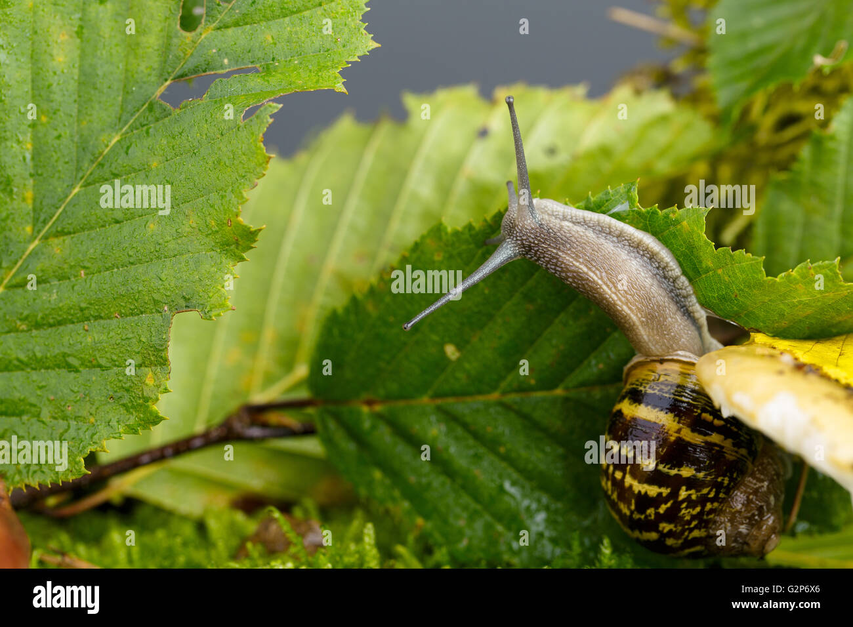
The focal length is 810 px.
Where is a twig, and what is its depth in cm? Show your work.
Pixel: (181, 447)
Opposite edges: (12, 501), (316, 403)
Size in the image = √((316 − 12)² + (501 − 403)²) = 319 px
True size ≈ 5.1 cm
Distance = focal length × true size ÷ size in the image = 810 × 5.1 ÷ 319 = 12.9 cm
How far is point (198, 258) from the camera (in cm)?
9.9
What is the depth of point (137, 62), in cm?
9.9
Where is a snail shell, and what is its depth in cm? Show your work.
Pixel: (690, 467)
Opposite edges: (625, 368), (753, 555)
Size in the image = √((753 − 625)² + (555 − 368)²) = 227 px
True size ≈ 2.7 cm
Distance = focal length × true size ÷ size in the image = 810 × 2.7 ÷ 227 = 9.6 cm
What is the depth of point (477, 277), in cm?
10.7
